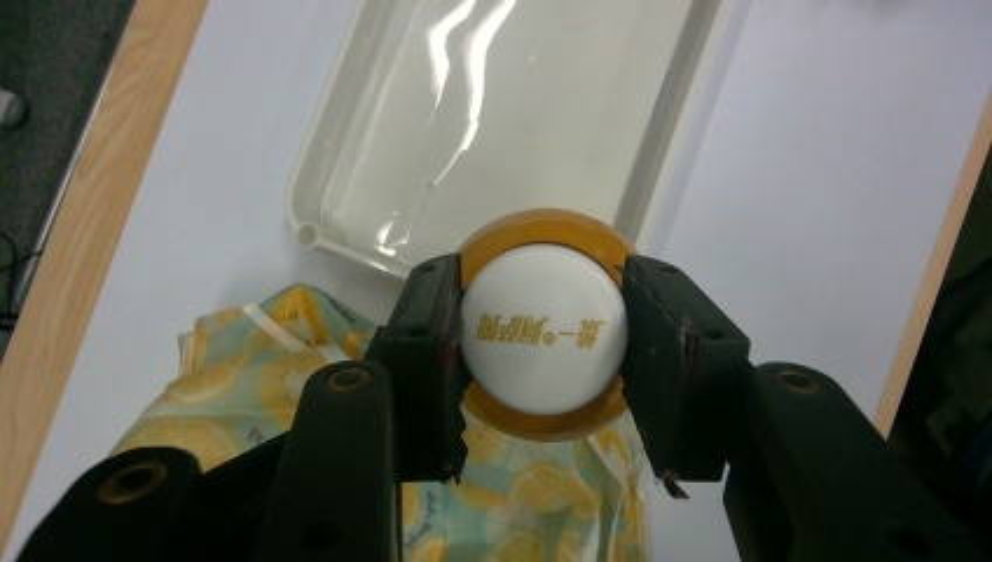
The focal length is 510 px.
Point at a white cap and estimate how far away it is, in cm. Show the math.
Pixel: (541, 303)
Edge pixels: (543, 244), (543, 413)
Size in the image = 413 - 244 = 169 px
Real size ≈ 3.2 cm
Distance from the camera = focal length · real size / size in the image = 510 · 3.2 / 169 = 9.7 cm
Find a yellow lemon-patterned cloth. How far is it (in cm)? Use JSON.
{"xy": [546, 502], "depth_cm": 25.3}
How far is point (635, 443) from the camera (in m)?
0.29
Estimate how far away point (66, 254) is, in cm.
38.6
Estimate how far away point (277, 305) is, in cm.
28.4
